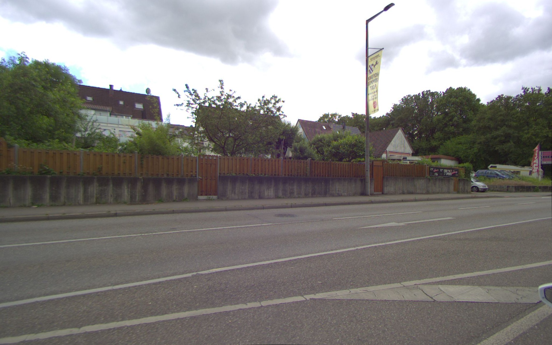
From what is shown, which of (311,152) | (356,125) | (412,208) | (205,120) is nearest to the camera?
(412,208)

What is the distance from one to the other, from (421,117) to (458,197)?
5246 cm

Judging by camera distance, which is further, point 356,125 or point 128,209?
point 356,125

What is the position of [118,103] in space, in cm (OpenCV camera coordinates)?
(-2329, -989, 4130)

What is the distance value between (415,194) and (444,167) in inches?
316

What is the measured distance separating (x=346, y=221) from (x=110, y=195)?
9.11 m

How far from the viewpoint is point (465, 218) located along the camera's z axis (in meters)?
9.95

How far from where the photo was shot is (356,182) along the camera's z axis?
18.3 meters

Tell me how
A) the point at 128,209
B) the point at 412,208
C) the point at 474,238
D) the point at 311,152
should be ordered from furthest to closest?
the point at 311,152 > the point at 412,208 > the point at 128,209 > the point at 474,238

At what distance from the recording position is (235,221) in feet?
26.9

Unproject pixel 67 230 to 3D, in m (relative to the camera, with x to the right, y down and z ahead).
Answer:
(-4.98, 1.26, 6.68)

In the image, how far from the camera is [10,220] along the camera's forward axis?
7602 mm

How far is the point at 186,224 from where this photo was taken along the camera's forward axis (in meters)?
7.67

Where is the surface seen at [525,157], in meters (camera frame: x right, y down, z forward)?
(40.83, -2.63, 46.80)

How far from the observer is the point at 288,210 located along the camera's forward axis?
1077 centimetres

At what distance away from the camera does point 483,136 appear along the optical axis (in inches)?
2023

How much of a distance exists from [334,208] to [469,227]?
4.82 m

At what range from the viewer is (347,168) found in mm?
18220

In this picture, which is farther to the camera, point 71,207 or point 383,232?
point 71,207

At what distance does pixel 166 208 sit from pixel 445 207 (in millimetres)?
11757

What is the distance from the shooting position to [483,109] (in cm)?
5491

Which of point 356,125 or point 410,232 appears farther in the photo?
point 356,125

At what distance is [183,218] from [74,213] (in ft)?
10.5
